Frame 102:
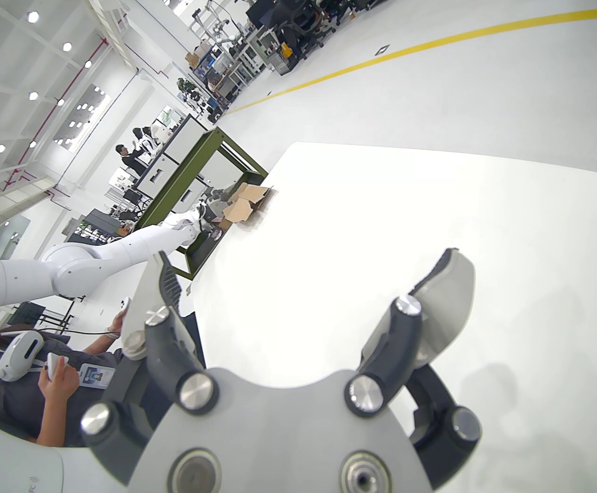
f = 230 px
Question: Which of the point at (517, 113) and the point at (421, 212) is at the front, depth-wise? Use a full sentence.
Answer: In this photo, of the point at (517, 113) and the point at (421, 212), the one closer to the camera is the point at (421, 212).

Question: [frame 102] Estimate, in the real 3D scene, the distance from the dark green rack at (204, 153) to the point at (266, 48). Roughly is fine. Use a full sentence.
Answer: Going straight from the dark green rack at (204, 153) to the point at (266, 48) covers 3.1 m.

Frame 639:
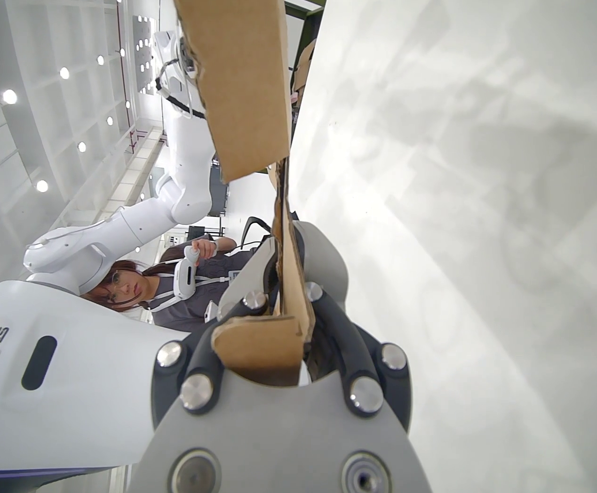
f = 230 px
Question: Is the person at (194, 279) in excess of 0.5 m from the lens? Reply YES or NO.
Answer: YES

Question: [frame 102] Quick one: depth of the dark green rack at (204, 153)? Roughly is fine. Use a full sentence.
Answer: The dark green rack at (204, 153) sits 0.9 m from the camera.

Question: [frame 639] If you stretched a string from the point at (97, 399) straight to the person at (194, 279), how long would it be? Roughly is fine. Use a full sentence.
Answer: Measured in 3D, the distance from the point at (97, 399) to the person at (194, 279) is 0.6 m.

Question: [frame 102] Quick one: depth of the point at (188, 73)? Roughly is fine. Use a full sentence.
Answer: The point at (188, 73) has a depth from the camera of 4.5 m.

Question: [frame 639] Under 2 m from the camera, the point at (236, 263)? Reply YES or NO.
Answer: YES

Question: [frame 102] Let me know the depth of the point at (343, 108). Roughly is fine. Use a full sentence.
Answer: Along the camera's viewing axis, the point at (343, 108) is 1.9 m out.

